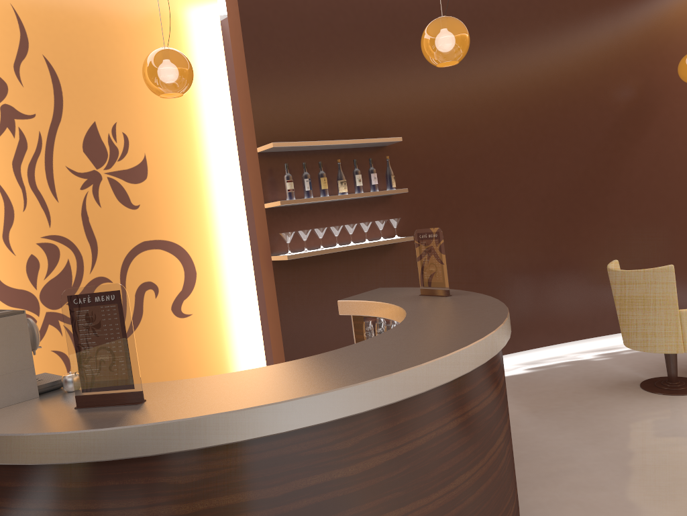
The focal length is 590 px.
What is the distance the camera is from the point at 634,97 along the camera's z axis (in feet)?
20.0

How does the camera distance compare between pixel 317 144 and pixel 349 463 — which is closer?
pixel 349 463

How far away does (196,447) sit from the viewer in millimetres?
1794

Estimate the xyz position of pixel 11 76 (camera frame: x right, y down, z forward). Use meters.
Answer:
(-2.35, -1.28, 4.20)

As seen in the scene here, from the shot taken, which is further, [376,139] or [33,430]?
[376,139]

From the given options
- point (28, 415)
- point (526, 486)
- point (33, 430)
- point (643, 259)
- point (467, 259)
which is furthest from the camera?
point (643, 259)

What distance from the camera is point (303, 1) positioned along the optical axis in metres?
4.99

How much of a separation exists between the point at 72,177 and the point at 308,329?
2175 mm

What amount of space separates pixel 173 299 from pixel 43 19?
232cm

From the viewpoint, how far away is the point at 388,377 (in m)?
1.99

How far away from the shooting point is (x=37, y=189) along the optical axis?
169 inches

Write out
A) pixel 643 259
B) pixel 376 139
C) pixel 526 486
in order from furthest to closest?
pixel 643 259 > pixel 376 139 > pixel 526 486

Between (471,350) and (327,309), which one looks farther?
(327,309)

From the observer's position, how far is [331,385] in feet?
6.40

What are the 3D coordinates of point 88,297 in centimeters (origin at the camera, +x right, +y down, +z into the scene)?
(-87, 14, 203)

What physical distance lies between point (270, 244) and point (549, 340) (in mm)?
3121

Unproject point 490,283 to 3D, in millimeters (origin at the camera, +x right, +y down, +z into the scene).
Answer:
(1439, 247, 5840)

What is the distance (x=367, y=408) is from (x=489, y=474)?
824 millimetres

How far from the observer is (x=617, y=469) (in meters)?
3.45

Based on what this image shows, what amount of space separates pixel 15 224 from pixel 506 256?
4.27 m

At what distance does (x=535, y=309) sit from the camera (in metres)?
5.99

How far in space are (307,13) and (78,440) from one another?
164 inches

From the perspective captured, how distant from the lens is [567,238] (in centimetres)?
605
